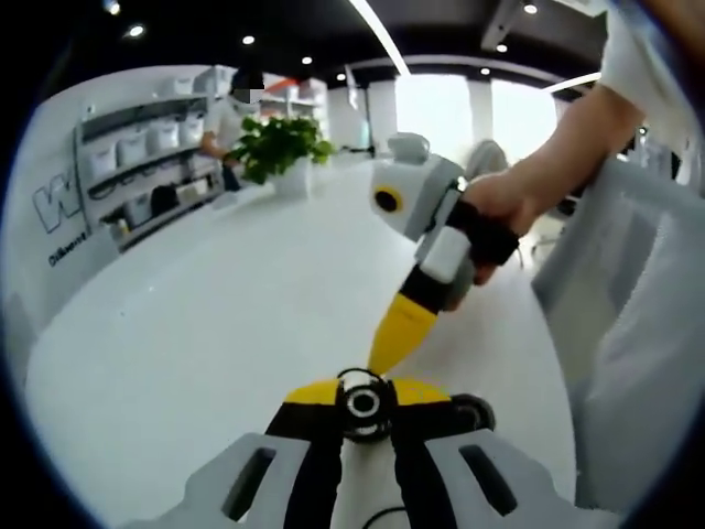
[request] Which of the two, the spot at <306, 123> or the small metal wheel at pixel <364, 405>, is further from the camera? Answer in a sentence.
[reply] I'd go with the spot at <306, 123>.
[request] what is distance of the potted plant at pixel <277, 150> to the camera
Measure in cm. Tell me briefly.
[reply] Roughly 62.8cm.
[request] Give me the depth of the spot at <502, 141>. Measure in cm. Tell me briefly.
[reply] Roughly 377.4cm from the viewpoint.
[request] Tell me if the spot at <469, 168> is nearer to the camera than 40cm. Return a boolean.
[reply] False
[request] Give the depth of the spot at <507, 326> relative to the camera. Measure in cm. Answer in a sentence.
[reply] Its depth is about 18.5cm.
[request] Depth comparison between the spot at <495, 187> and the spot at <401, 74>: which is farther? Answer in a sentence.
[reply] The spot at <401, 74> is deeper.
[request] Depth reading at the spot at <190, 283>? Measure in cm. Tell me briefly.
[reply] Roughly 30.7cm.
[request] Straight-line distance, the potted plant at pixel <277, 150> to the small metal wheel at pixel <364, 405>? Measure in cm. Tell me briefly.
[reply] Roughly 72.9cm in a straight line.
